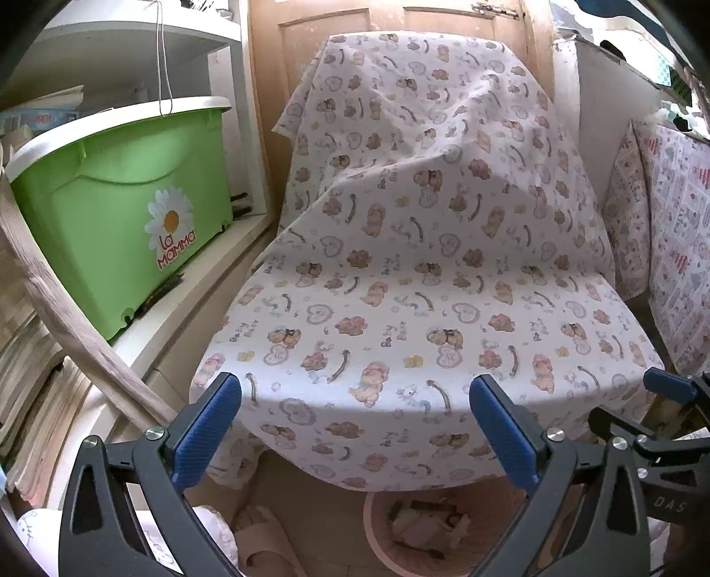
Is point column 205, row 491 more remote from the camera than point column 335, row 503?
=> no
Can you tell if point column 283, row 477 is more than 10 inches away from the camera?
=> yes
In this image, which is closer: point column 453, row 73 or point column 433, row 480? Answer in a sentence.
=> I'd say point column 433, row 480.
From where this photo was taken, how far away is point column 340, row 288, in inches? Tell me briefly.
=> 13.8 inches or so.
